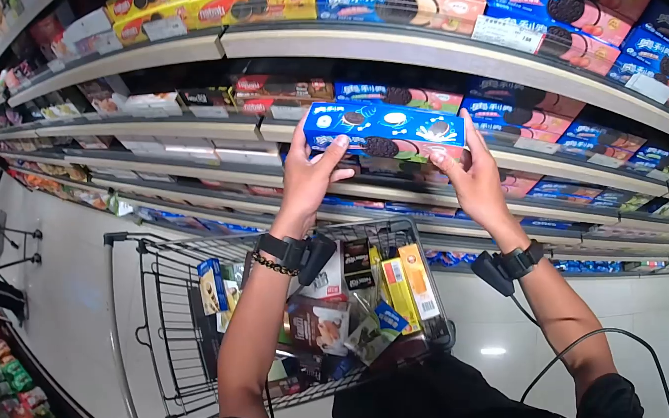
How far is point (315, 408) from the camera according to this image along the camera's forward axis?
0.565 m

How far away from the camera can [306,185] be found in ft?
1.204

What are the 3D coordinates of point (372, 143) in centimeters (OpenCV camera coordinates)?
(4.7, -8.4, 38.7)

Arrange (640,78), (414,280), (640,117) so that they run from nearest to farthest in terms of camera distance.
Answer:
1. (640,78)
2. (640,117)
3. (414,280)

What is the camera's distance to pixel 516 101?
1.327ft

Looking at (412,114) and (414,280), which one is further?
(414,280)

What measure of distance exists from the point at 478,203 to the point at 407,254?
17.05 inches

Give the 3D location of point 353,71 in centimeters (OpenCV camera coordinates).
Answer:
(2.2, -21.5, 44.8)

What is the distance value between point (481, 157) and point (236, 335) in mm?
366

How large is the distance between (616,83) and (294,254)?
521mm

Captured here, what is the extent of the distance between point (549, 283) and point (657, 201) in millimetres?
754

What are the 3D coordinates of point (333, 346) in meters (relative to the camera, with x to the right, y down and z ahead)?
(-0.016, 0.355, 0.744)

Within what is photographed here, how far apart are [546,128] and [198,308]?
37.37 inches

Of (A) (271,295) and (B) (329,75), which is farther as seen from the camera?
(B) (329,75)

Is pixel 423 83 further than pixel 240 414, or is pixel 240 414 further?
pixel 423 83

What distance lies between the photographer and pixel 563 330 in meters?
0.276

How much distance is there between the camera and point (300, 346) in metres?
0.762

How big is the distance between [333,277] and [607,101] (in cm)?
70.8

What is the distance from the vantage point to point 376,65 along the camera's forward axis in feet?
1.405

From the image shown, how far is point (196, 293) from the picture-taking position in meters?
0.814

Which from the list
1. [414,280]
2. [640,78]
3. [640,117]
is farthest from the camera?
[414,280]

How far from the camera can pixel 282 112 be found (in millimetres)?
561

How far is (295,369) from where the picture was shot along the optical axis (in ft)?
2.365
